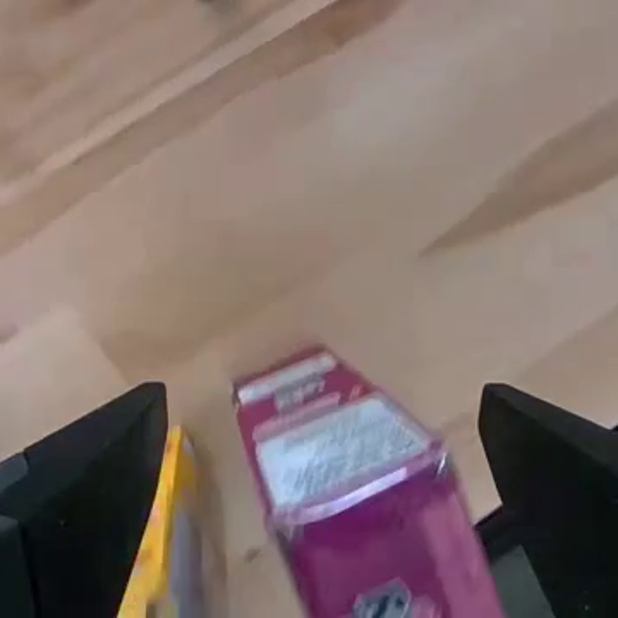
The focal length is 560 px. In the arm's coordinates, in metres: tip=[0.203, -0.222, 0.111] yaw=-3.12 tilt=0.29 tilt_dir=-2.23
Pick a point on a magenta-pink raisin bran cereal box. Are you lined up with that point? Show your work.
Magenta-pink raisin bran cereal box: at (354, 490)
Where the gripper would land: (250, 322)
Offset right in the image ≈ 0.007 m
Offset up in the image ≈ -0.021 m
Image right, in the arm's axes = (cos(yaw), sin(yaw)) = (cos(-3.12), sin(-3.12)) = (-1.000, -0.022)
Image up, in the arm's axes = (-sin(yaw), cos(yaw)) = (0.022, -1.000)
Move = offset right × image right + offset up × image up = 0.007 × (-1.000, -0.022) + (-0.021) × (0.022, -1.000) = (-0.007, 0.021) m
New position = tip + move = (0.203, -0.222) + (-0.007, 0.021) = (0.196, -0.201) m
Distance to move = √((-0.007)² + 0.021²) = 0.022 m
Lined up (within 0.02 m)? 0.022 ≥ 0.02, so no
